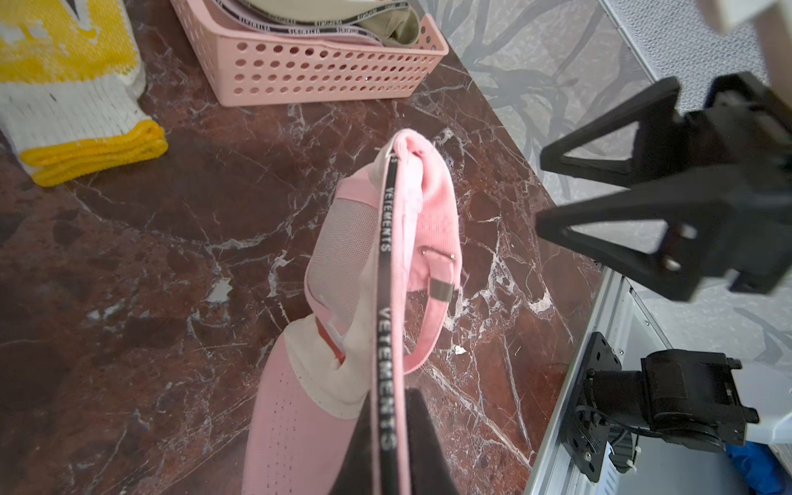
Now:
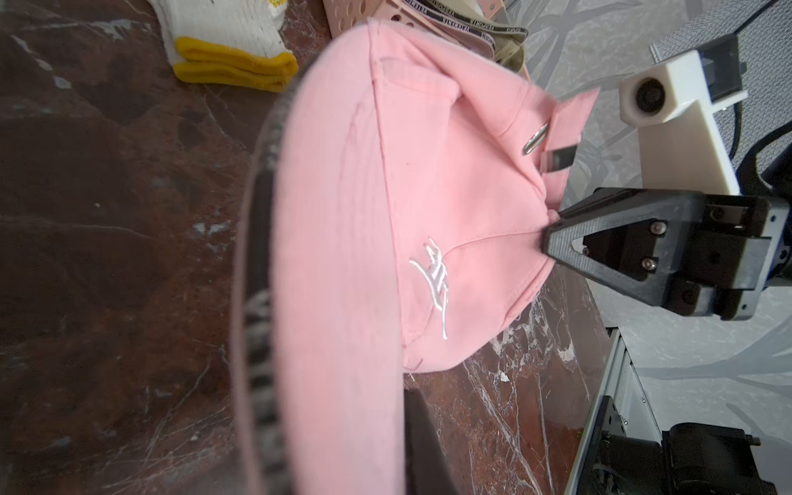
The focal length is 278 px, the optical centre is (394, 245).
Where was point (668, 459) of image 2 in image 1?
[646, 390]
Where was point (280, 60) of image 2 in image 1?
[138, 130]
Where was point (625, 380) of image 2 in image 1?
[623, 308]
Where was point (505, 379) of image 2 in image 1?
[461, 351]
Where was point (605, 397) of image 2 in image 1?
[594, 334]
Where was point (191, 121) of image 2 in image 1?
[65, 220]
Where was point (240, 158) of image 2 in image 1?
[124, 237]
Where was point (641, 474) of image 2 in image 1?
[622, 405]
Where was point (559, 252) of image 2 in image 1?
moved
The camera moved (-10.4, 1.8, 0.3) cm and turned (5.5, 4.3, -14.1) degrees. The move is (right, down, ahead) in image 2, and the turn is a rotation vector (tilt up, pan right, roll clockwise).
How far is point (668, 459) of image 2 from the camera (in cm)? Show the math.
Match in image 1: (646, 390)
Lens distortion: small, but non-square pixels can throw off triangulation
Estimated depth: about 33.6 cm
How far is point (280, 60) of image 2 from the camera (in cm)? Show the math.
Match in image 1: (138, 130)
Lens distortion: small, but non-square pixels can throw off triangulation
Estimated depth: about 20.4 cm
